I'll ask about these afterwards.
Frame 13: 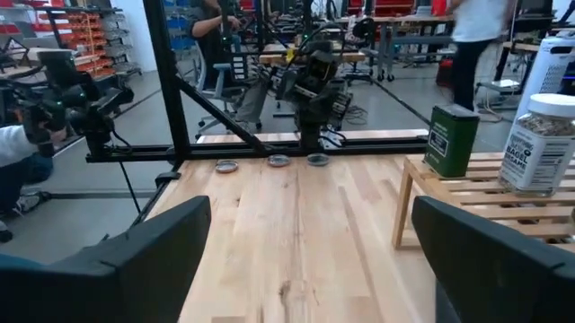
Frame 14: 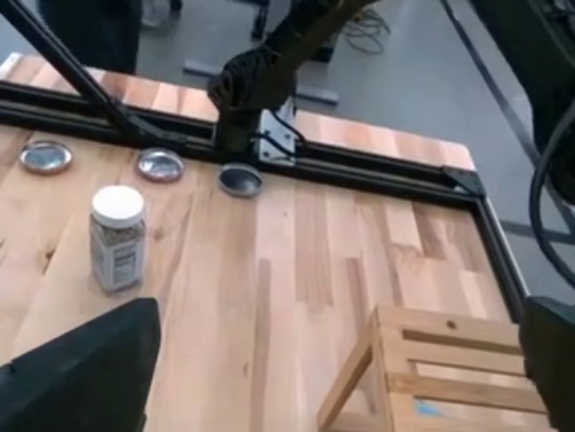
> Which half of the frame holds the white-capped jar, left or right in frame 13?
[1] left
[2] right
2
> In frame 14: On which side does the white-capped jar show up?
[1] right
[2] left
2
